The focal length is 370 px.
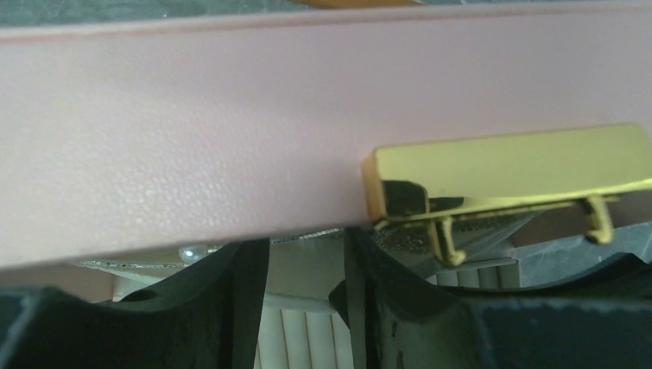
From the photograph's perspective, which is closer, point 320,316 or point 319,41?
point 319,41

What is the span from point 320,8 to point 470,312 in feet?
0.96

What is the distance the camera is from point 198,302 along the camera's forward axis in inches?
2.64

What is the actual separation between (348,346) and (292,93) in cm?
17.2

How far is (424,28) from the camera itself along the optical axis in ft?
0.31

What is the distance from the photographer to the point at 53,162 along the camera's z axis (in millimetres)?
81

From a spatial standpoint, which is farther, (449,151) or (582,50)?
(582,50)

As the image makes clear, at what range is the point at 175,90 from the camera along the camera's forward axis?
87 mm

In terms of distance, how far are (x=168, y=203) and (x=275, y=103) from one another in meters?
0.03

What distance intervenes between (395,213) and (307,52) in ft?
0.15

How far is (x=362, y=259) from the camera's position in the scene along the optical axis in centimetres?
10.2

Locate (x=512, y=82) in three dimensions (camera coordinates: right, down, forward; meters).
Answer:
(0.047, -0.026, 0.094)

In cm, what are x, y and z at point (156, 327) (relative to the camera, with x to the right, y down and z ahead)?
(-2.2, 1.9, 4.8)

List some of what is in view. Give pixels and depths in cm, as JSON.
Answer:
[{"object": "gold clasp", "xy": [512, 169], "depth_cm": 7.4}]

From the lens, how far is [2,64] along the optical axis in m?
0.08

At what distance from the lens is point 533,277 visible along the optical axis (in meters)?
0.31

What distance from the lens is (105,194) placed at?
3.15 inches
